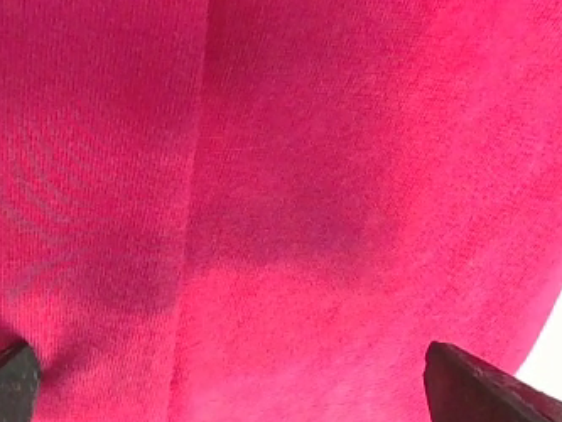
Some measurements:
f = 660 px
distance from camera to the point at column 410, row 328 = 16 centimetres
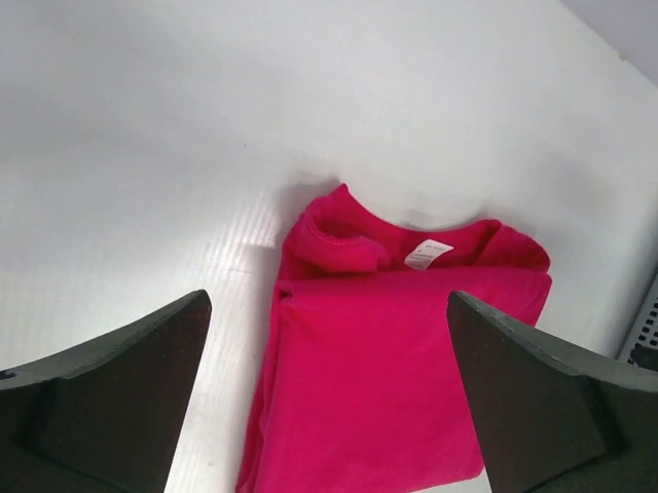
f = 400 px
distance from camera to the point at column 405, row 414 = 32 centimetres
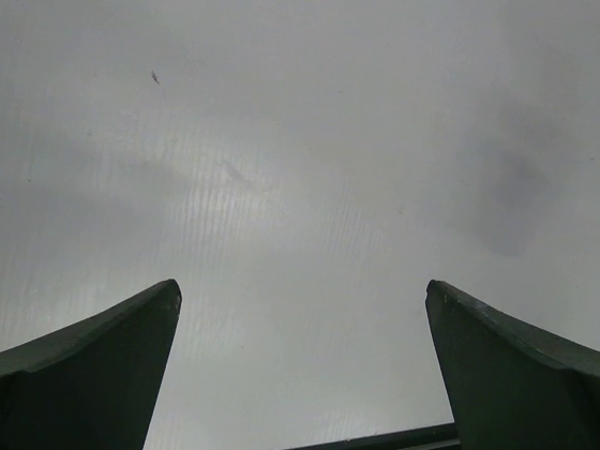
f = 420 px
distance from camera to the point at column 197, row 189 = 28 centimetres
